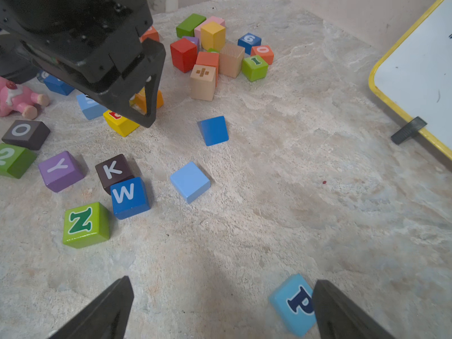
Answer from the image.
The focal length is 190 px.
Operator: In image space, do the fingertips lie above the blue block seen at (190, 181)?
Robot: No.
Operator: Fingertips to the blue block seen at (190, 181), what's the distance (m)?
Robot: The gap is 0.117 m.
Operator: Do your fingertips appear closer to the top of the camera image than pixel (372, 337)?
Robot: Yes.
